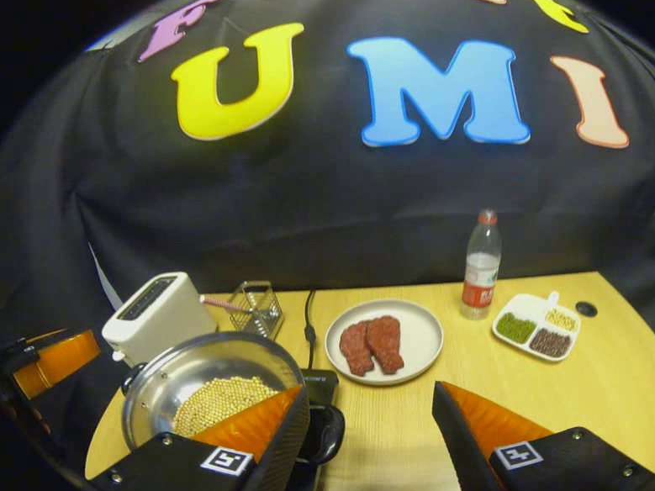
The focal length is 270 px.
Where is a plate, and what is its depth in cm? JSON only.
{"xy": [420, 326], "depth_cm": 49.1}
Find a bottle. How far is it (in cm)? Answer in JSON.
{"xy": [484, 245], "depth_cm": 42.2}
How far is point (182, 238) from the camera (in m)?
0.554
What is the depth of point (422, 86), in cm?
38.5
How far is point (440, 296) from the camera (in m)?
0.585
